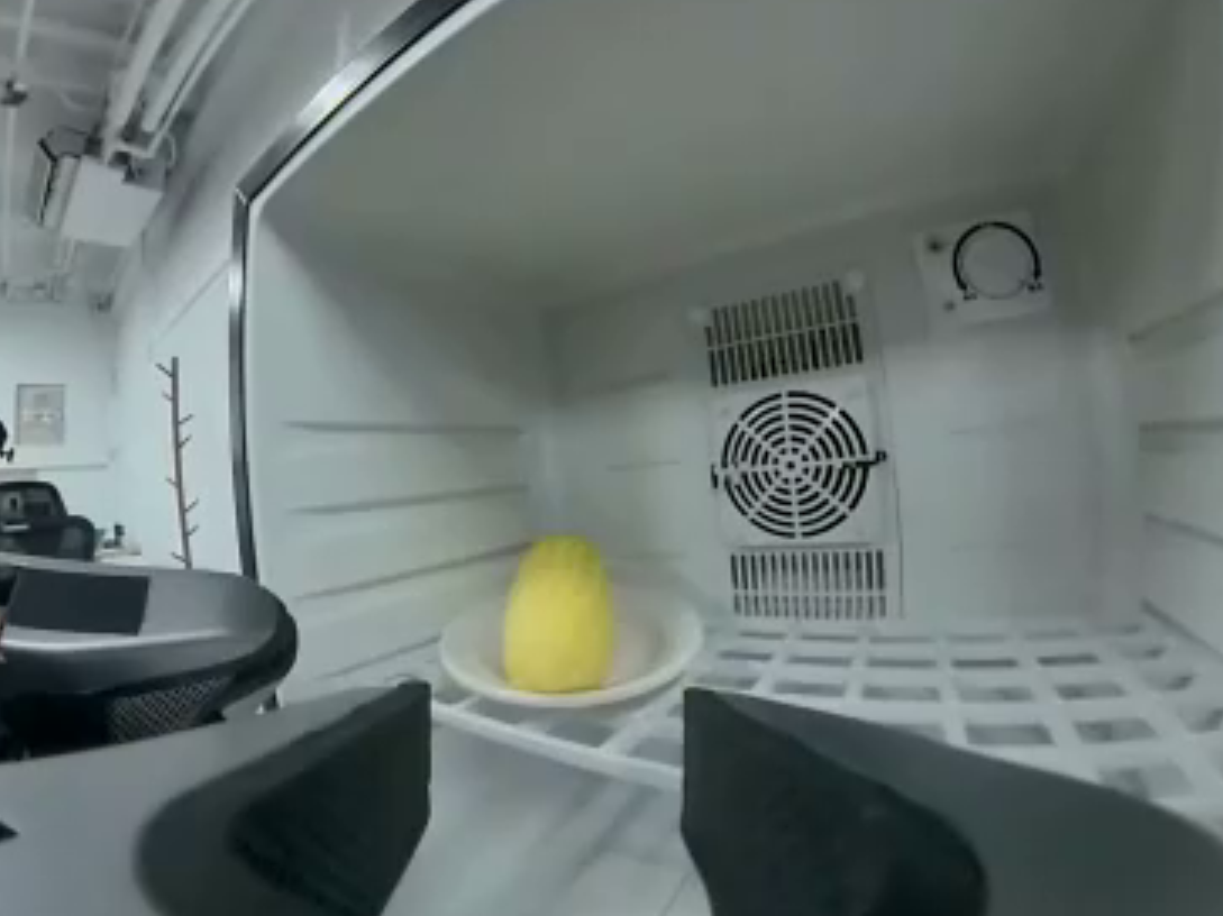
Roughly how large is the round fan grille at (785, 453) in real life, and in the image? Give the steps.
True size ~ 8.1 cm
Opposite edges: (743, 411), (848, 516)
Size in pixels = sqrt((848 - 743)**2 + (516 - 411)**2) = 148 px
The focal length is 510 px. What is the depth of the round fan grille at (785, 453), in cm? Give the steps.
Depth = focal length * true size / size in pixels = 510 * 8.1 / 148 = 27.9 cm
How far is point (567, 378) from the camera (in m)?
0.357
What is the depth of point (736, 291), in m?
0.285
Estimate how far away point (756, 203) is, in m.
0.234
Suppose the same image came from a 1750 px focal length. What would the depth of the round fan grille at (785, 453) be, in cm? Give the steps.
Depth = focal length * true size / size in pixels = 1750 * 8.1 / 148 = 95.8 cm
